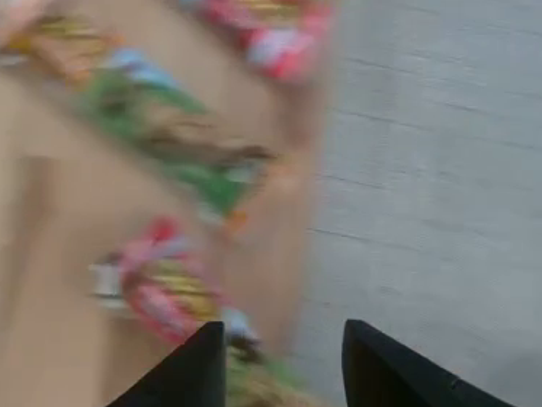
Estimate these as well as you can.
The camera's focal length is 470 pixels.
Q1. If the red bar at [160, 288] slid sideways at a constant speed, which way, left or right, would get it out of the photo sooner?
A1. left

Q2. If the green-tan bar at [166, 128] were pushed to the left in the image, would it end up nearer the photo's centre?
A2. no

